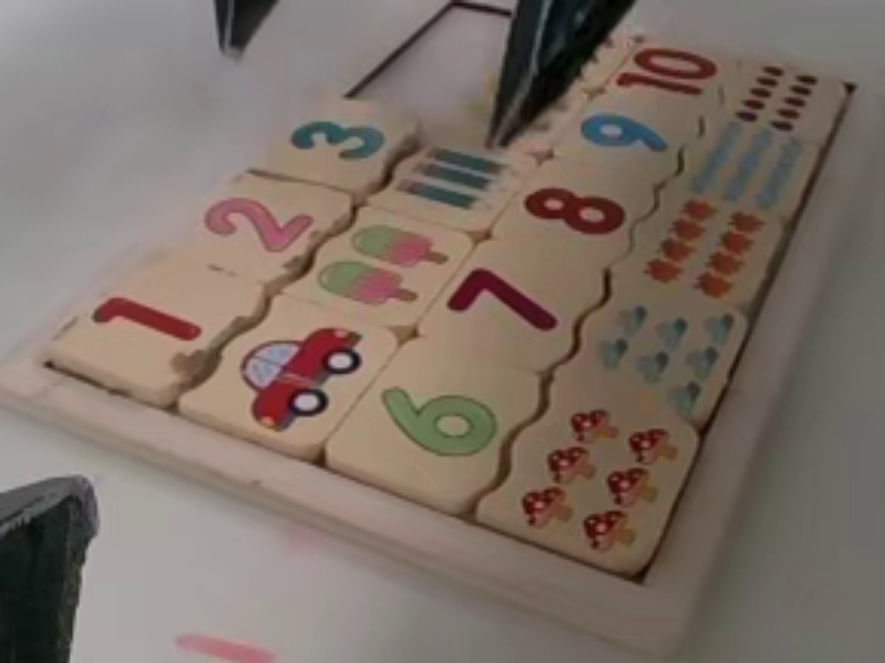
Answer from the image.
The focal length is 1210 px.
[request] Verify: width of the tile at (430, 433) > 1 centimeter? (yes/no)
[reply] Yes
